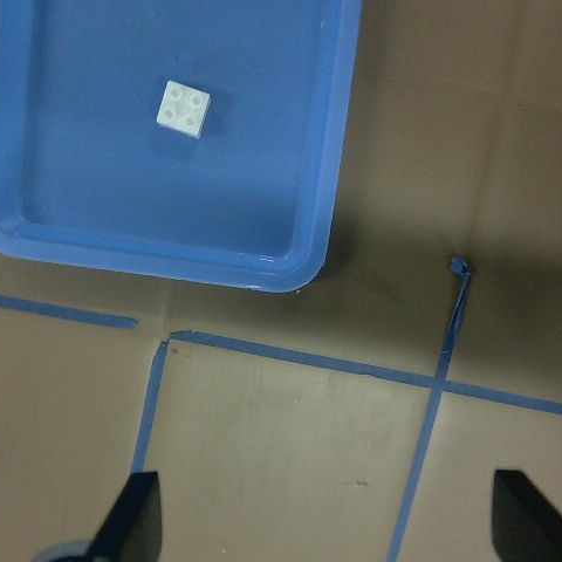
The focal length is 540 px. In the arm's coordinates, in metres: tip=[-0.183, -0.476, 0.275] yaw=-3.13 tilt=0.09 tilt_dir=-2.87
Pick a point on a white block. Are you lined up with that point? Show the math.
White block: at (183, 110)
Spot straight below the gripper: (274, 320)
Offset right in the picture ≈ -0.066 m
Offset up in the picture ≈ 0.165 m
Picture right, in the arm's axes = (cos(yaw), sin(yaw)) = (cos(-3.13), sin(-3.13)) = (-1.000, -0.012)
Picture up, in the arm's axes = (-sin(yaw), cos(yaw)) = (0.012, -1.000)
Move = offset right × picture right + offset up × picture up = -0.066 × (-1.000, -0.012) + 0.165 × (0.012, -1.000) = (0.068, -0.164) m
New position = tip + move = (-0.183, -0.476) + (0.068, -0.164) = (-0.115, -0.640) m
Length of the move = √(0.068² + (-0.164)²) = 0.178 m
Lined up (within 0.02 m)? 0.178 ≥ 0.02, so no
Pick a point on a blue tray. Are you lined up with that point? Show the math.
Blue tray: at (79, 182)
Spot straight below the gripper: (274, 320)
Offset right in the picture ≈ -0.151 m
Offset up in the picture ≈ 0.116 m
Picture right, in the arm's axes = (cos(yaw), sin(yaw)) = (cos(-3.13), sin(-3.13)) = (-1.000, -0.012)
Picture up, in the arm's axes = (-sin(yaw), cos(yaw)) = (0.012, -1.000)
Move = offset right × picture right + offset up × picture up = -0.151 × (-1.000, -0.012) + 0.116 × (0.012, -1.000) = (0.152, -0.114) m
New position = tip + move = (-0.183, -0.476) + (0.152, -0.114) = (-0.031, -0.590) m
Length of the move = √(0.152² + (-0.114)²) = 0.190 m
Lined up (within 0.02 m)? 0.190 ≥ 0.02, so no
